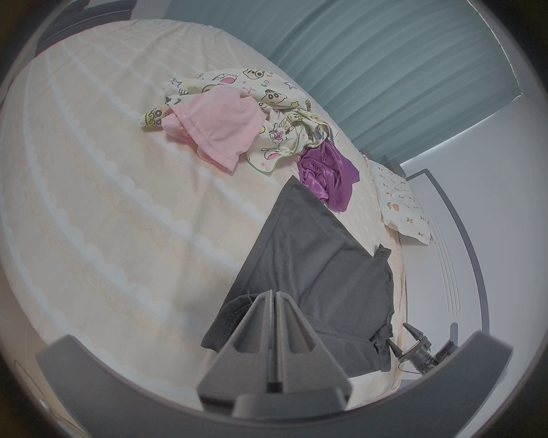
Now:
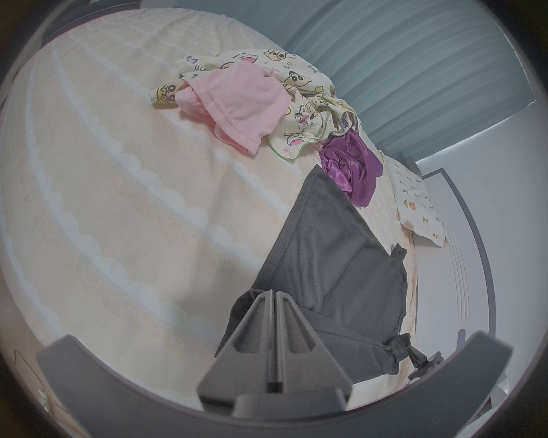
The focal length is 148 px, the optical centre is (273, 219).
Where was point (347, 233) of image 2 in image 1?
[324, 237]
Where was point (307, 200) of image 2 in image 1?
[283, 209]
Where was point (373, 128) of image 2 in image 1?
[358, 133]
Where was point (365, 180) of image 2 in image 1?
[340, 187]
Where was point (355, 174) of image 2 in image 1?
[330, 182]
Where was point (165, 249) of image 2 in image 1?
[157, 255]
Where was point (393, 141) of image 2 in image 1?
[378, 145]
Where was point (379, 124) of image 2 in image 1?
[364, 129]
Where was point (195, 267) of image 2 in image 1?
[183, 270]
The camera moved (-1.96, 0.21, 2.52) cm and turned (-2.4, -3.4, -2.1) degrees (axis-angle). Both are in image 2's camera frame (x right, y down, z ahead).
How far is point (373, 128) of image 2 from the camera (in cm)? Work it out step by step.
Same point in image 1: (358, 133)
Lens distortion: too large to triangulate
Depth ≈ 109.3 cm
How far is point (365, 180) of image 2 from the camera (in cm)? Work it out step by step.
Same point in image 1: (340, 187)
Lens distortion: too large to triangulate
Depth ≈ 26.8 cm
